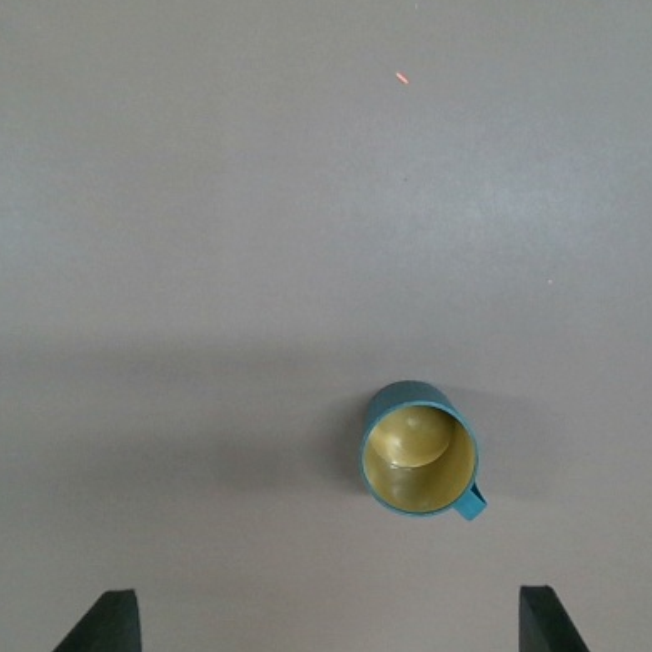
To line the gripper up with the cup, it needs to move 0.053 metres to the right.
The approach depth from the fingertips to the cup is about 0.363 metres.
